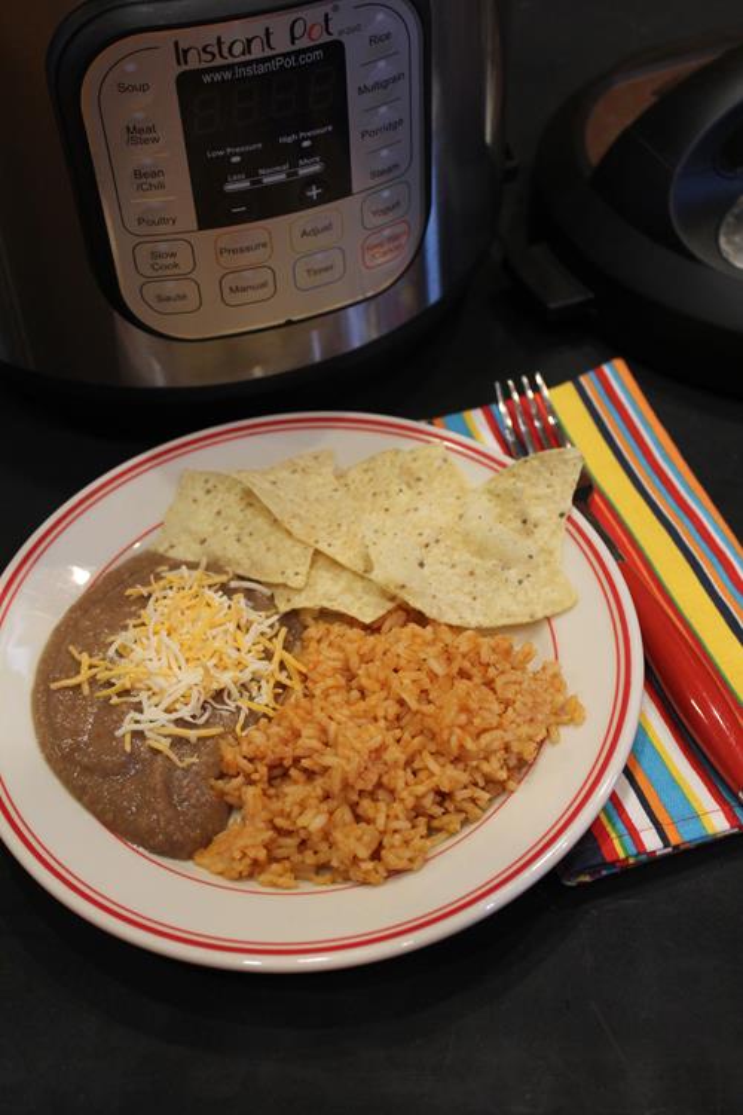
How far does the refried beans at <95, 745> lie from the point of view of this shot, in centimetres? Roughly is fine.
72 cm
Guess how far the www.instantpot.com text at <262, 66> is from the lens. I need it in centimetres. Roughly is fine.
71 cm
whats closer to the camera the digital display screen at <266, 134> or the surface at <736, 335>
the digital display screen at <266, 134>
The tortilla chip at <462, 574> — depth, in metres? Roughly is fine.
0.78 m
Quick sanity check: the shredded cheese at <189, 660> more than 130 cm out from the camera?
nope
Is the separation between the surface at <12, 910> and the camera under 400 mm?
nope
